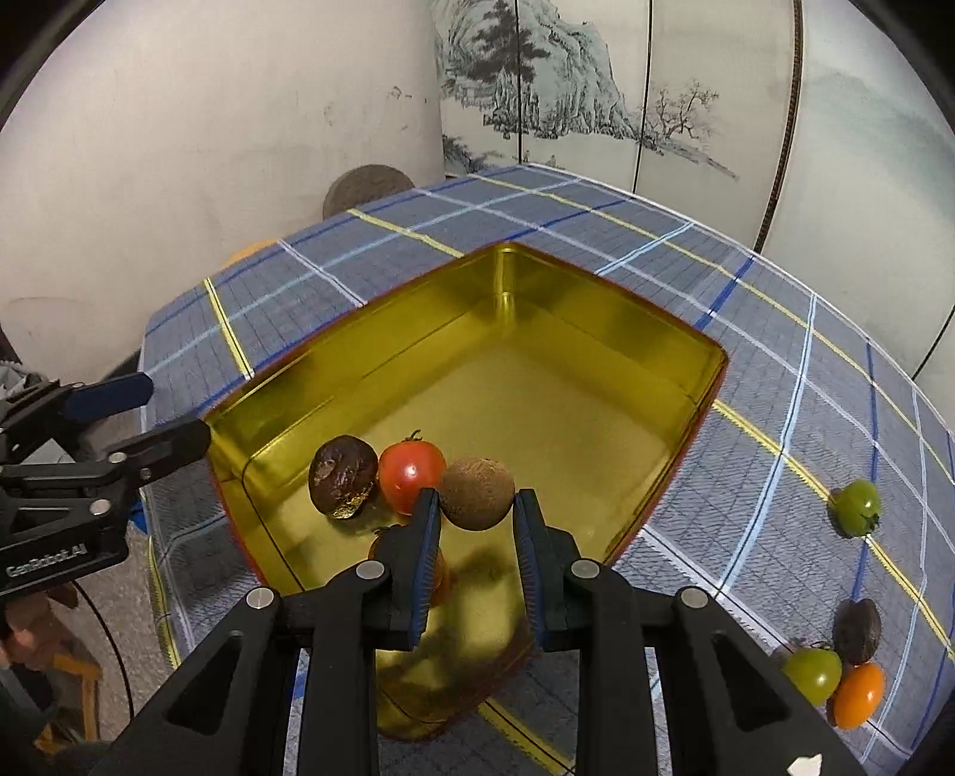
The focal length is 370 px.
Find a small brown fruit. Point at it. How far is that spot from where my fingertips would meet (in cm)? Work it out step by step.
Where the fingertips would meet: pixel (476, 506), depth ≈ 12.9 cm
Small brown fruit: pixel (476, 489), depth ≈ 11.1 cm
Ahead = object depth − fingertip depth = 11.1 − 12.9 = -1.8 cm
Right of the fingertips ≈ 0.0 cm
Down from the fingertips ≈ -1.1 cm
Distance = √(ahead² + right² + down²) = √((-1.8)² + 0.0² + (-1.1)²) = 2.1 cm
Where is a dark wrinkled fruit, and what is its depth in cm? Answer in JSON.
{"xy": [343, 470], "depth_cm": 15.6}
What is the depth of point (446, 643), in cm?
13.1
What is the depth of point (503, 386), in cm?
22.1
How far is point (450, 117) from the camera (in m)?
1.273
